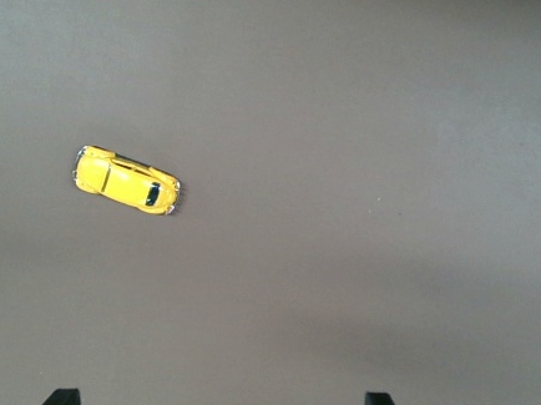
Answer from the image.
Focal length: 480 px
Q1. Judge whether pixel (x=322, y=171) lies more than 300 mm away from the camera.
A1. Yes

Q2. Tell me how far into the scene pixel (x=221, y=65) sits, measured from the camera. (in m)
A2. About 0.512 m from the camera.

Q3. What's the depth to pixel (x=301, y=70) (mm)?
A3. Somewhere near 516 mm.

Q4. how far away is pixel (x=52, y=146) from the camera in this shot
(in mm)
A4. 514 mm, roughly.

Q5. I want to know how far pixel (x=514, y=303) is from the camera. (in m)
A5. Pixel (x=514, y=303) sits about 0.558 m away.

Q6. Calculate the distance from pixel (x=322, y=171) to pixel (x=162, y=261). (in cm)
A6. Just about 20.3 cm.

